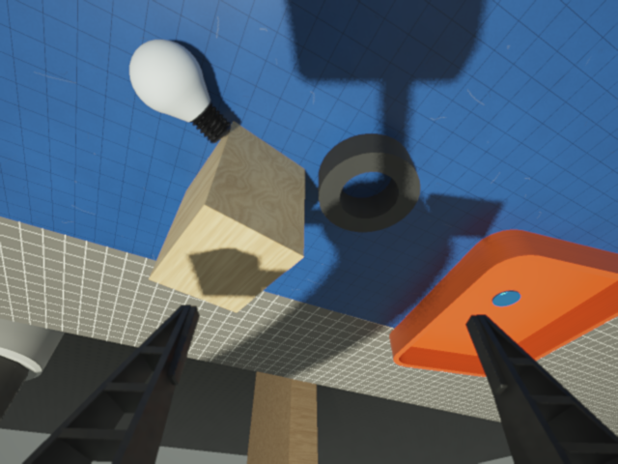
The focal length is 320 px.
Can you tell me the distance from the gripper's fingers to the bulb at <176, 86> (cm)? 10.6 cm.
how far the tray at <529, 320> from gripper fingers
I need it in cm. 28.1 cm.
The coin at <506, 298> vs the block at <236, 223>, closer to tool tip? The block.
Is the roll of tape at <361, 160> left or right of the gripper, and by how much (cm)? Right 1.7 cm.
